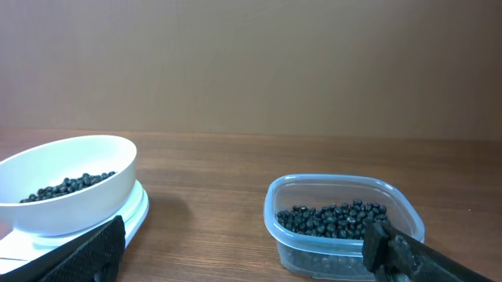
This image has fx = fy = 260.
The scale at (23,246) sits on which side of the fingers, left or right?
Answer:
The scale at (23,246)? left.
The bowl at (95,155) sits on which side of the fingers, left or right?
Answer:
The bowl at (95,155)? left.
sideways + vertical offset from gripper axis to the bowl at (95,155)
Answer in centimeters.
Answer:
The gripper should go 23.8 cm left and 11.2 cm down.
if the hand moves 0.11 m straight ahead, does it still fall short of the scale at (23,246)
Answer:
yes
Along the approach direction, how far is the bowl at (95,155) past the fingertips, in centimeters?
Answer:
Something like 27.1 cm.
